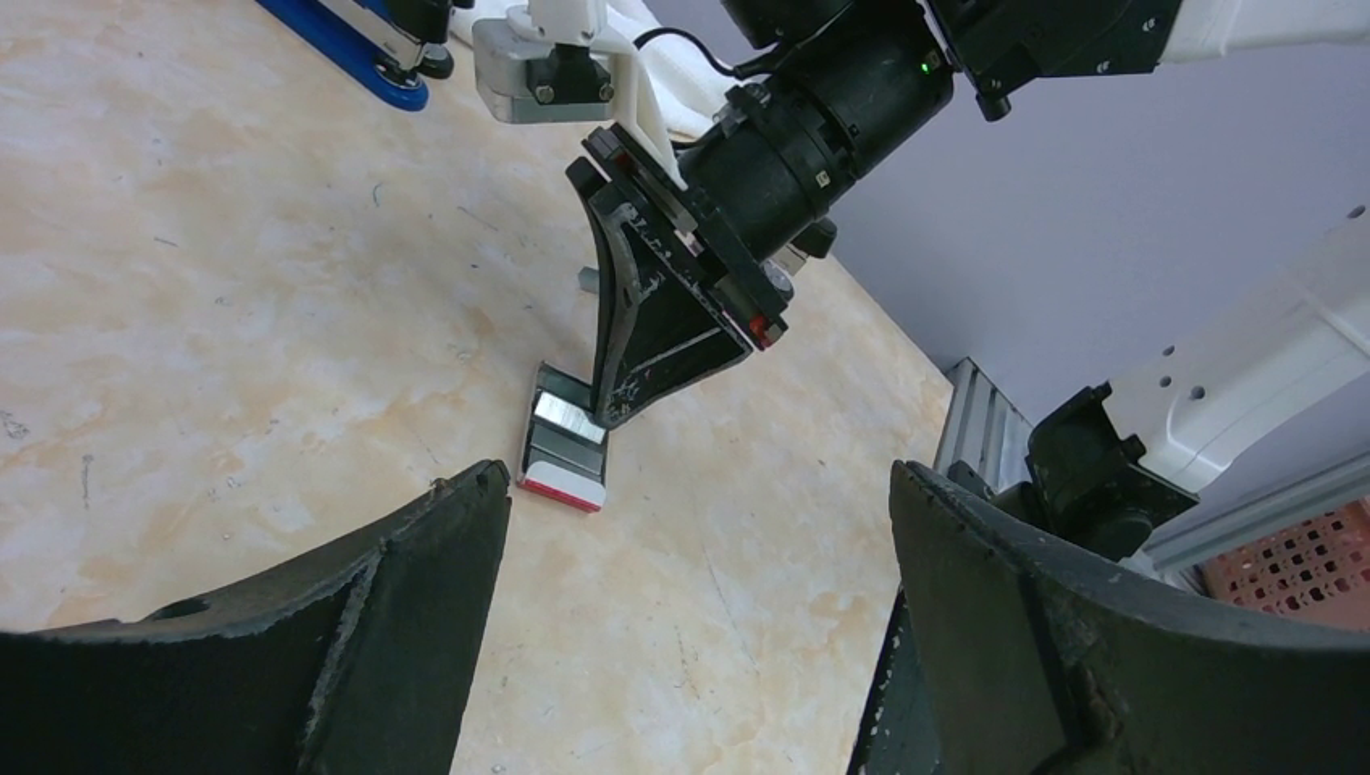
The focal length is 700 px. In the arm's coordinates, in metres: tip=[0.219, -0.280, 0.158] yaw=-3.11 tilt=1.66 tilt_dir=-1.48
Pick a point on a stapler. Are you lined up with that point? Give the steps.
Stapler: pixel (383, 36)
Spot straight below the gripper: (444, 707)
Error right in the picture ≈ -0.138 m
Error up in the picture ≈ 0.315 m
Picture right, in the arm's axes = (cos(yaw), sin(yaw)) = (cos(-3.11), sin(-3.11)) = (-1.000, -0.032)
Picture up, in the arm's axes = (-sin(yaw), cos(yaw)) = (0.032, -1.000)
Move = error right × picture right + error up × picture up = -0.138 × (-1.000, -0.032) + 0.315 × (0.032, -1.000) = (0.148, -0.311) m
New position = tip + move = (0.219, -0.280) + (0.148, -0.311) = (0.367, -0.591) m
Length of the move = √(0.148² + (-0.311)²) = 0.344 m
Lined up (within 0.02 m)? 0.344 ≥ 0.02, so no
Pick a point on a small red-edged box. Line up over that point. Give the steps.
Small red-edged box: pixel (563, 436)
Spot straight below the gripper: (444, 707)
Error right in the picture ≈ 0.019 m
Error up in the picture ≈ 0.120 m
Picture right, in the arm's axes = (cos(yaw), sin(yaw)) = (cos(-3.11), sin(-3.11)) = (-1.000, -0.032)
Picture up, in the arm's axes = (-sin(yaw), cos(yaw)) = (0.032, -1.000)
Move = error right × picture right + error up × picture up = 0.019 × (-1.000, -0.032) + 0.120 × (0.032, -1.000) = (-0.015, -0.121) m
New position = tip + move = (0.219, -0.280) + (-0.015, -0.121) = (0.204, -0.401) m
Length of the move = √((-0.015)² + (-0.121)²) = 0.122 m
Lined up already (within 0.02 m)? 0.122 ≥ 0.02, so no
